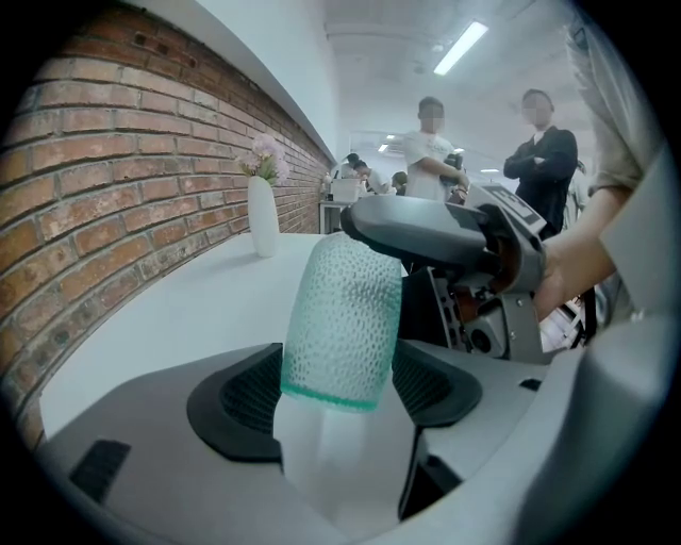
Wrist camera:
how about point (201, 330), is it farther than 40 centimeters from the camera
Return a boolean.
False

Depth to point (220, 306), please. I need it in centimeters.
23.0 centimeters.

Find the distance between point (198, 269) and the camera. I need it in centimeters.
33.0 centimeters.

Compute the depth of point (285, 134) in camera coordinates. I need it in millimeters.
853 millimeters.

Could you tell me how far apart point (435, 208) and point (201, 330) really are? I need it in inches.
11.6 inches.

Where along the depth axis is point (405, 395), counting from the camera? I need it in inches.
2.7 inches.

